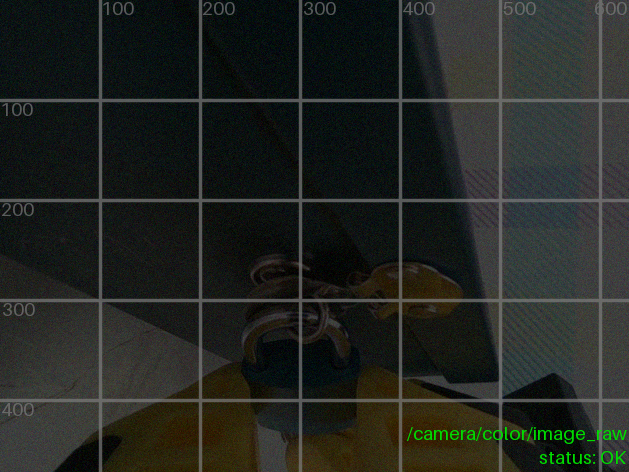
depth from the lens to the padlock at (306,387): 7.6 centimeters
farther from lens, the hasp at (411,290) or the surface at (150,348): The surface at (150,348)
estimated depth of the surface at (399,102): 4.2 centimeters
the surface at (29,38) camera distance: 3.8 centimeters
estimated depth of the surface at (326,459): 10.2 centimeters
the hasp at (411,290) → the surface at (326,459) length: 5.8 centimeters
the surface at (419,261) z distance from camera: 6.5 centimeters
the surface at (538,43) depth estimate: 58.4 centimeters
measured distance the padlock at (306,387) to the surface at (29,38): 6.6 centimeters
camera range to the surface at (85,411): 11.2 centimeters
